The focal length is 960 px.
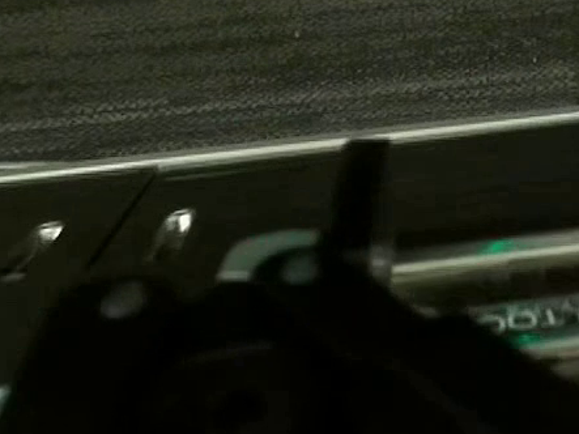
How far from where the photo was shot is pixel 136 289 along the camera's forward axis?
11.3 centimetres

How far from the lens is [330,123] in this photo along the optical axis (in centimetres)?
87.0

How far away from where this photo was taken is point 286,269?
116 mm

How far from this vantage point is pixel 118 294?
111 mm

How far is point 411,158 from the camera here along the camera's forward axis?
0.752m
